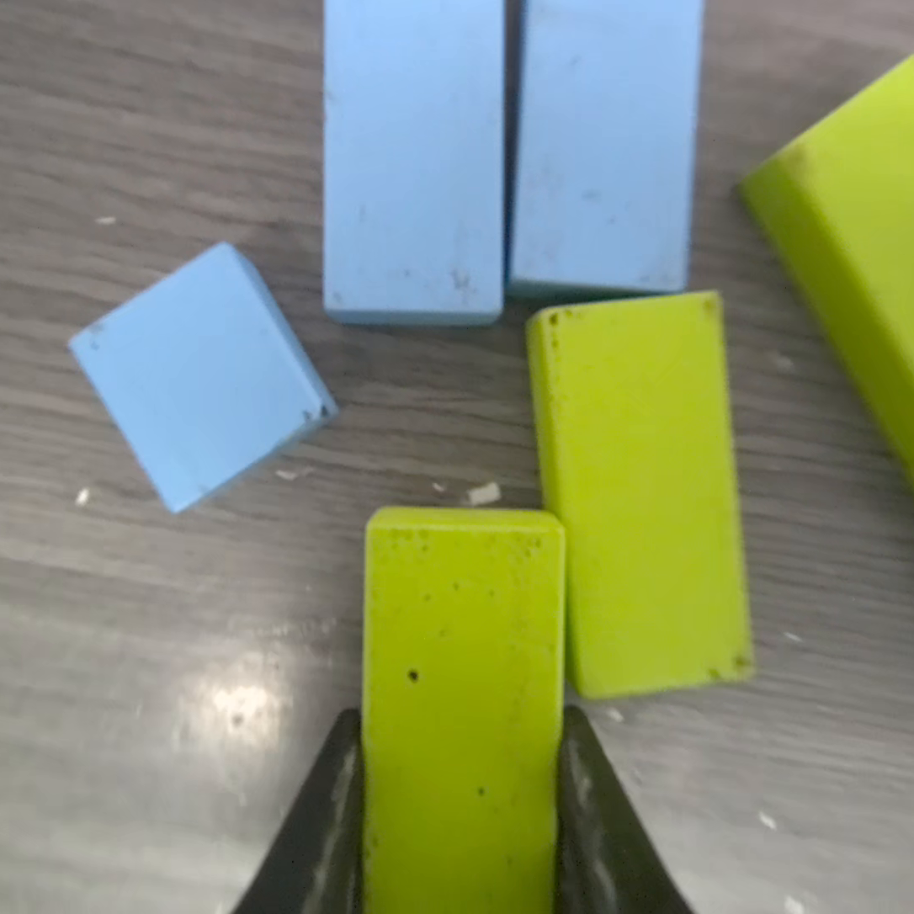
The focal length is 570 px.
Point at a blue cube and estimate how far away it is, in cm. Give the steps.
Location: (193, 361)
Endpoints: (118, 427), (288, 325)
Size in the image = √((288 - 118)² + (427 - 325)²) = 198 px
Actual size ≈ 2.9 cm
Depth = focal length × actual size / size in the image = 570 × 2.9 / 198 = 8.3 cm
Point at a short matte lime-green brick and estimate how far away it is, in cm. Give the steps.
Location: (463, 571)
Endpoints: (362, 710), (560, 712)
Size in the image = √((560 - 362)² + (712 - 710)²) = 198 px
Actual size ≈ 2.8 cm
Depth = focal length × actual size / size in the image = 570 × 2.8 / 198 = 8.1 cm
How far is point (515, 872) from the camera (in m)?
0.08
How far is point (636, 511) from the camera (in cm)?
9.1
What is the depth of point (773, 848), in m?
0.11
